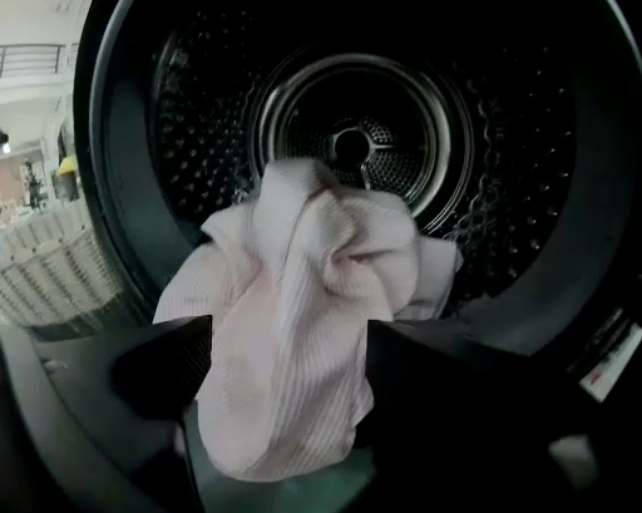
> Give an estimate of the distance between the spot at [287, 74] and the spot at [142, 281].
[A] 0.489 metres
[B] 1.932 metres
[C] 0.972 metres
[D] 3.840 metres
A
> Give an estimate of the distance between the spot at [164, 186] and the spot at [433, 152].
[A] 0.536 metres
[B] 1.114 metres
A
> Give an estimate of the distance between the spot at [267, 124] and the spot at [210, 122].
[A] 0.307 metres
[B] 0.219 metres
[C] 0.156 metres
C
